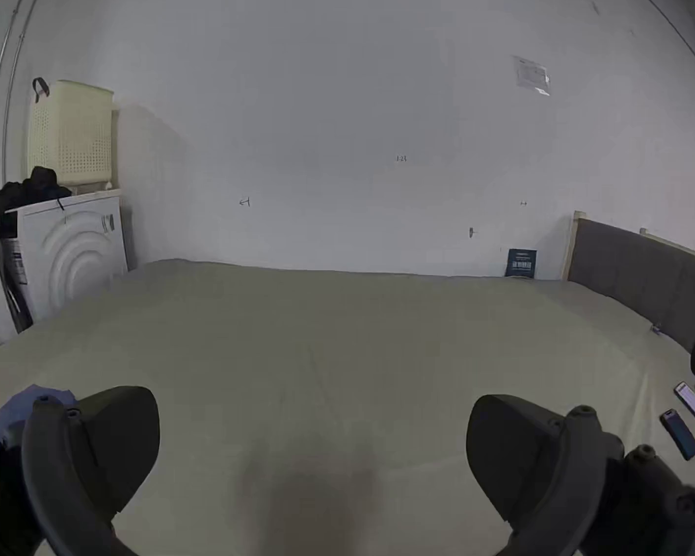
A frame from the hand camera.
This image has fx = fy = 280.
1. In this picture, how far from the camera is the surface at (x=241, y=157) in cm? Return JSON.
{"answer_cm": 101.9}
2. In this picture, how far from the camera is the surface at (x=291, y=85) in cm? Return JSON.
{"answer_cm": 93.0}
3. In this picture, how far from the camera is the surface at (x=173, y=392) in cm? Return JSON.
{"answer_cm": 39.5}
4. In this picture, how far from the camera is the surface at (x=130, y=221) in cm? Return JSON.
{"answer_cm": 107.8}
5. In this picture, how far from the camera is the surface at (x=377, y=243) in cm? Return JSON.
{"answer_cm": 114.9}
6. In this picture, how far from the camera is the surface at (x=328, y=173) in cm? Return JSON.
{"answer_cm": 105.5}
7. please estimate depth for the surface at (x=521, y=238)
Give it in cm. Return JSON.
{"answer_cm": 116.3}
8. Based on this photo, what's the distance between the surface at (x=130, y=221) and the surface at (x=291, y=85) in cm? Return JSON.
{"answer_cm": 100.6}
